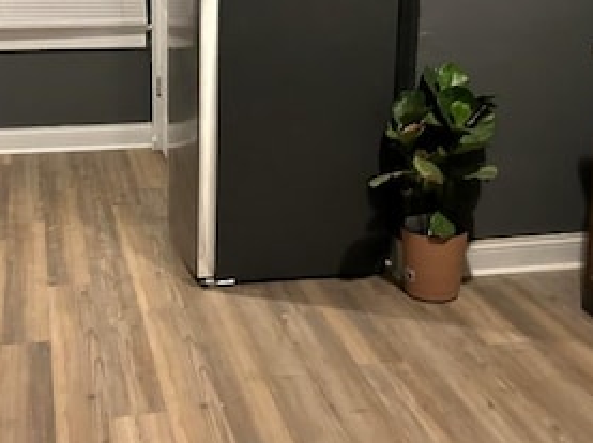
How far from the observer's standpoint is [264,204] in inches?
143

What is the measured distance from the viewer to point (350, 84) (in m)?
3.57

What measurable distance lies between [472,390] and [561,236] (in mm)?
1129

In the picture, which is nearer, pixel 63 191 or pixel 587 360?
pixel 587 360

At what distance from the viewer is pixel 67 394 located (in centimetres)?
292

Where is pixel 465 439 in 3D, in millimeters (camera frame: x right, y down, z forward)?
(438, 561, 2743)

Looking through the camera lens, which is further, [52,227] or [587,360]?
[52,227]

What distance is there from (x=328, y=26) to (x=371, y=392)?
127cm

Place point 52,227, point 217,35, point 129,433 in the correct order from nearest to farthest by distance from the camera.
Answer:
1. point 129,433
2. point 217,35
3. point 52,227

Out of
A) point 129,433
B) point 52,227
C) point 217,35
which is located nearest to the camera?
point 129,433

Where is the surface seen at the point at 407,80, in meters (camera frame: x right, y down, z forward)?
(0.40, -0.51, 3.68)

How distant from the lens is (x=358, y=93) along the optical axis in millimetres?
3586

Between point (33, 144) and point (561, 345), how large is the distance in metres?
3.18

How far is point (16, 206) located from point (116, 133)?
1.07 meters

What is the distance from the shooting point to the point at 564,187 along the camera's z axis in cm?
384

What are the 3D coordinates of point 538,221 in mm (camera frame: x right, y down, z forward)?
(903, -4, 3874)

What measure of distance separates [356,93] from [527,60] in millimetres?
634

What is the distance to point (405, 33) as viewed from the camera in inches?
143

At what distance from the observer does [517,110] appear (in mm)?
3703

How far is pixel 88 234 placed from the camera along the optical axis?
4.22 m

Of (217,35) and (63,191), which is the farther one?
(63,191)

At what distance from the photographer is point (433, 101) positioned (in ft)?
11.4

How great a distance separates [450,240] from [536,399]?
727 mm
